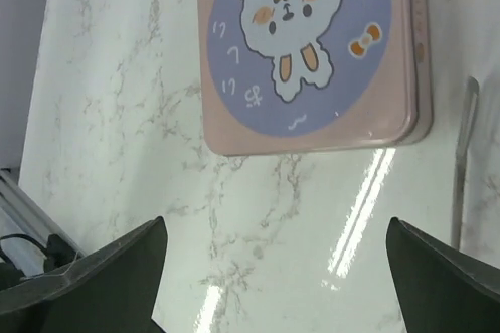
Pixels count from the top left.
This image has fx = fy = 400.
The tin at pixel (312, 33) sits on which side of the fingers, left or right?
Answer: Right.
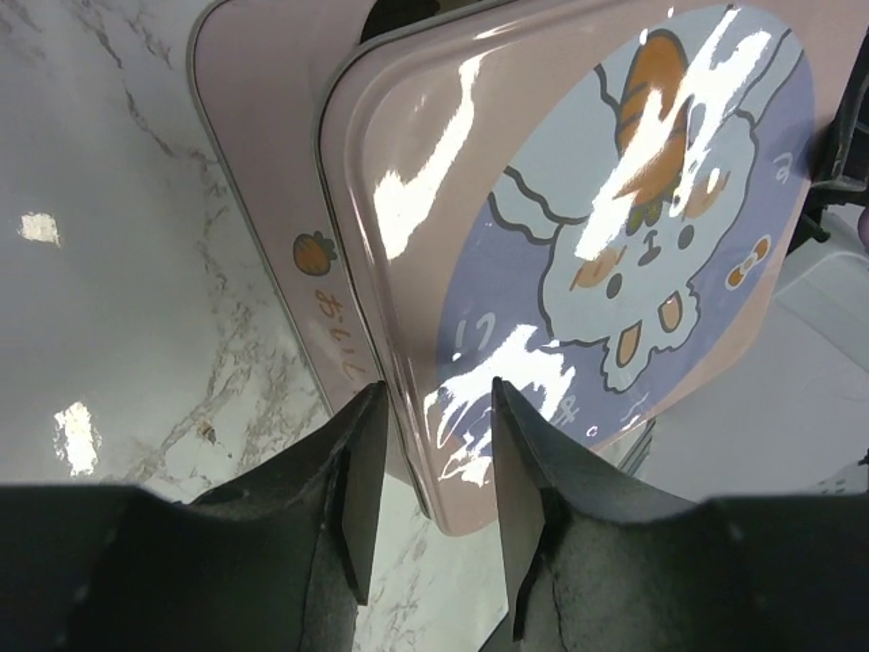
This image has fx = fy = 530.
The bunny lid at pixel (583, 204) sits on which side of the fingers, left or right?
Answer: Right.
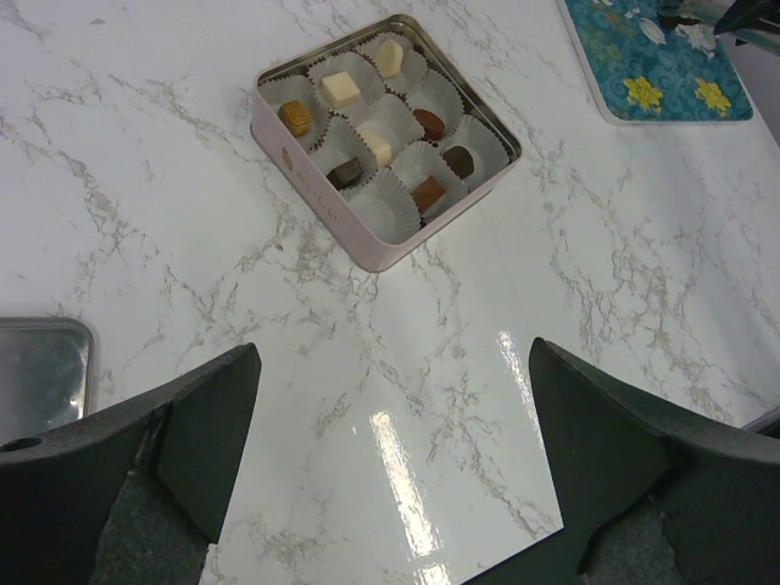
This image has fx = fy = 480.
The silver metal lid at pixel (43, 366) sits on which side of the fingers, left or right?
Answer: Left.
